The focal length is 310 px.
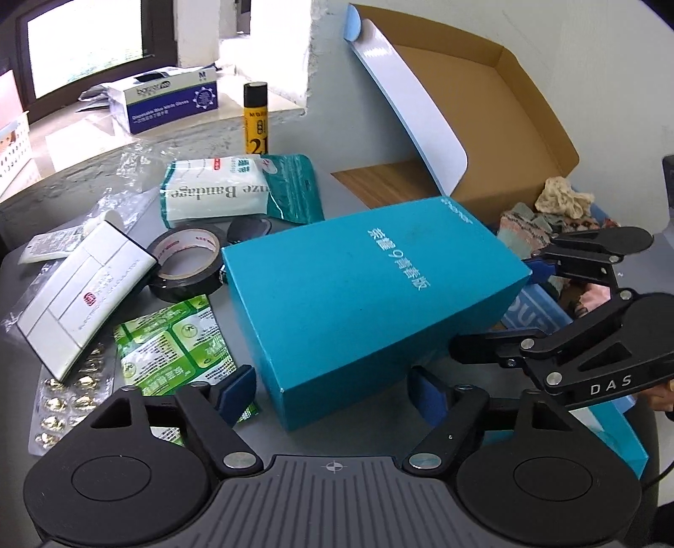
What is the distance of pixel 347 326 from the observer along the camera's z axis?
5.16 inches

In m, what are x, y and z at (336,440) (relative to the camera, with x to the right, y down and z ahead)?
(0.002, 0.076, 0.150)

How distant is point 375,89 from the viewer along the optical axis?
35.7 cm

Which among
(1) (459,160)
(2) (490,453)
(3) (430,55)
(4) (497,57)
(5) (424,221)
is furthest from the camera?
(4) (497,57)

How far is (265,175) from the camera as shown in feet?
0.901

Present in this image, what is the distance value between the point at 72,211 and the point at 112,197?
7.1cm

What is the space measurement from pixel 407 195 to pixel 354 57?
193mm

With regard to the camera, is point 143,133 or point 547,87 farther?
point 547,87

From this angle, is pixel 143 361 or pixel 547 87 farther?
pixel 547 87

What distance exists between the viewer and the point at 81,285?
15.9cm

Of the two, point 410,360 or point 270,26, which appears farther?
point 270,26

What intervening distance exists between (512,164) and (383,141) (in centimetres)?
18.9

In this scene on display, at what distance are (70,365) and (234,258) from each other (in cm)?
12.4

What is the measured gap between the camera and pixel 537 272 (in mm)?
182

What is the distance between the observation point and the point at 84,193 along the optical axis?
0.889 ft

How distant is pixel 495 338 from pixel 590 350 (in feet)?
0.178

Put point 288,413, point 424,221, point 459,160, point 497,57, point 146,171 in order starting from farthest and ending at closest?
point 497,57 > point 146,171 > point 459,160 > point 424,221 > point 288,413

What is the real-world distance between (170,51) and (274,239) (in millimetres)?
1110

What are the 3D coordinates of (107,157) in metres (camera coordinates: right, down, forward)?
(-0.256, -0.154, 0.267)

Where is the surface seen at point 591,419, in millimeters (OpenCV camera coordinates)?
(144, 71, 121)

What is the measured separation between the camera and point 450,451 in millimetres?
60

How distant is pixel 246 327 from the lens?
151 millimetres

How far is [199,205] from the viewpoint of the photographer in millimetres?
231
